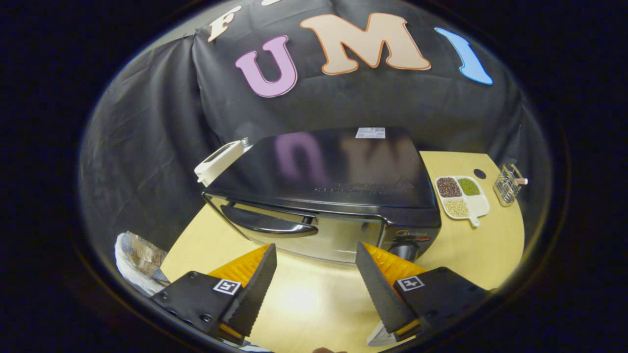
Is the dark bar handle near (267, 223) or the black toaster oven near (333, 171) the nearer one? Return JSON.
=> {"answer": "dark bar handle"}
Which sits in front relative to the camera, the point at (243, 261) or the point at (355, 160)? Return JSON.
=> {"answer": "point at (243, 261)"}
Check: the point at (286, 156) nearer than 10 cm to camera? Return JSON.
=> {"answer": false}
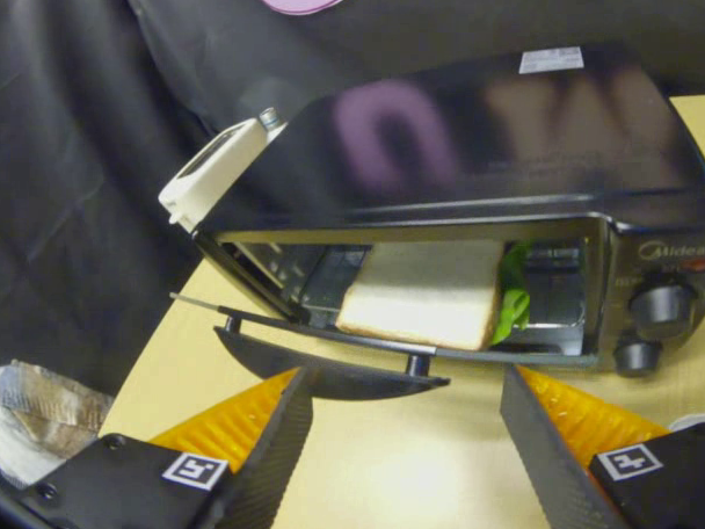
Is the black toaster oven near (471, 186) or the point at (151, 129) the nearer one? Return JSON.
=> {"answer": "black toaster oven near (471, 186)"}
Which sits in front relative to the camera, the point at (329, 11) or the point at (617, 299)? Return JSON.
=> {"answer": "point at (617, 299)"}
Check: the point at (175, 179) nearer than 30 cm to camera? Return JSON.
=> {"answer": false}
